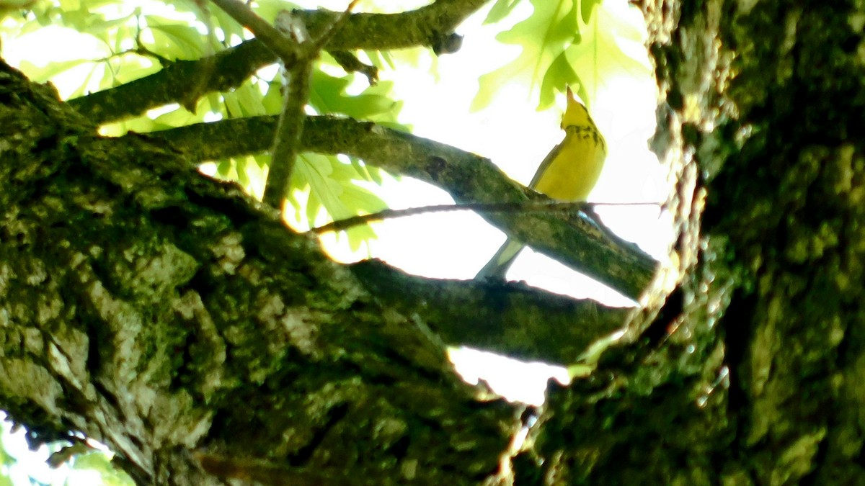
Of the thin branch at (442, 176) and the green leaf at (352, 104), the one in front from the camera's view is the thin branch.
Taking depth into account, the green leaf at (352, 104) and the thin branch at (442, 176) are 196 millimeters apart.
